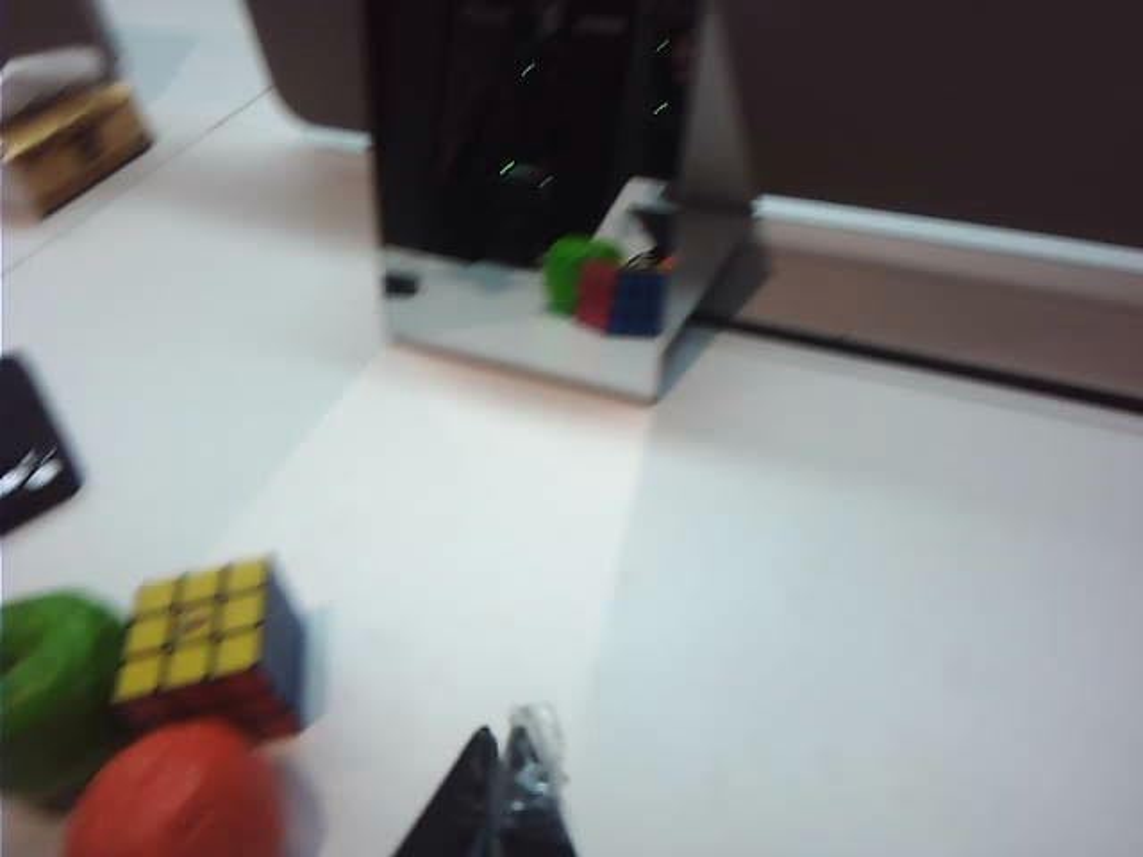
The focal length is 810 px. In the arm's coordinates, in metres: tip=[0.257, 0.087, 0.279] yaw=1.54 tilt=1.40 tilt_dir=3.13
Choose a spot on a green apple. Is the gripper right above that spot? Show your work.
Green apple: pixel (61, 641)
Spot straight below the gripper: below the image
Offset right in the image ≈ -0.218 m
Offset up in the image ≈ 0.134 m
Image right, in the arm's axes = (cos(yaw), sin(yaw)) = (cos(1.54), sin(1.54)) = (0.031, 1.000)
Image up, in the arm's axes = (-sin(yaw), cos(yaw)) = (-1.000, 0.031)
Move = offset right · image right + offset up · image up = -0.218 · (0.031, 1.000) + 0.134 · (-1.000, 0.031) = (-0.141, -0.214) m
Goal = tip + move = (0.257, 0.087) + (-0.141, -0.214) = (0.116, -0.127) m
Distance to move = √((-0.141)² + (-0.214)²) = 0.256 m
Lined up (within 0.02 m)? 0.256 ≥ 0.02, so no
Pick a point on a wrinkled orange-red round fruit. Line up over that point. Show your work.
Wrinkled orange-red round fruit: pixel (188, 793)
Spot straight below the gripper: below the image
Offset right in the image ≈ -0.142 m
Offset up in the image ≈ 0.075 m
Image right, in the arm's axes = (cos(yaw), sin(yaw)) = (cos(1.54), sin(1.54)) = (0.031, 1.000)
Image up, in the arm's axes = (-sin(yaw), cos(yaw)) = (-1.000, 0.031)
Move = offset right · image right + offset up · image up = -0.142 · (0.031, 1.000) + 0.075 · (-1.000, 0.031) = (-0.079, -0.140) m
Goal = tip + move = (0.257, 0.087) + (-0.079, -0.140) = (0.178, -0.053) m
Distance to move = √((-0.079)² + (-0.140)²) = 0.161 m
Lined up before the move (within 0.02 m)? 0.161 ≥ 0.02, so no
